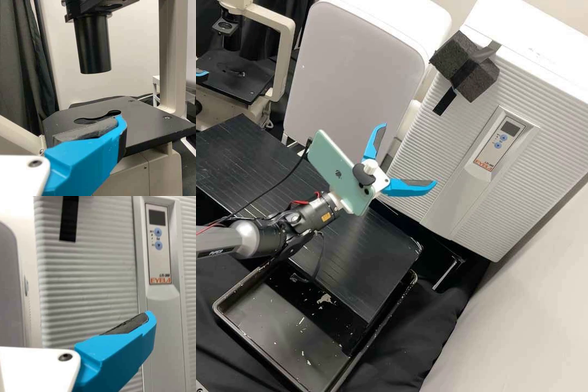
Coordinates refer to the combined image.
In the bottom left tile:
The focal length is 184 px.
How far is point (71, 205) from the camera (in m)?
0.18
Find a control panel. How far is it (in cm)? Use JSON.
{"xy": [159, 263], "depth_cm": 20.7}
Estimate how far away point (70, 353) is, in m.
0.07
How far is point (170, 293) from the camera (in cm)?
20.7
